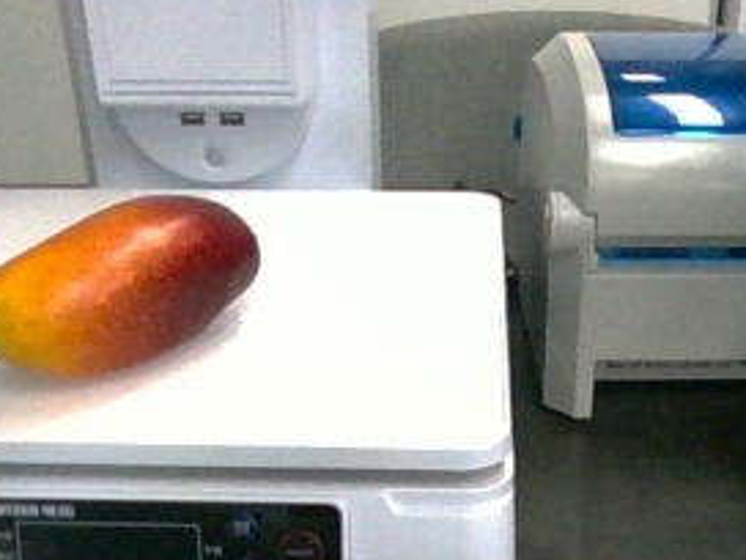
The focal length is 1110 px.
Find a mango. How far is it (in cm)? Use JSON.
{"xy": [138, 275], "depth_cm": 40.9}
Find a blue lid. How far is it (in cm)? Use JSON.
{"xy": [676, 83], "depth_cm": 52.9}
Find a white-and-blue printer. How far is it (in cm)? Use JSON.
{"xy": [711, 177], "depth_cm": 51.2}
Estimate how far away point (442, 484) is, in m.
0.395
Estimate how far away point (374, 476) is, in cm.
39.2
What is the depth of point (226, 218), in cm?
44.6
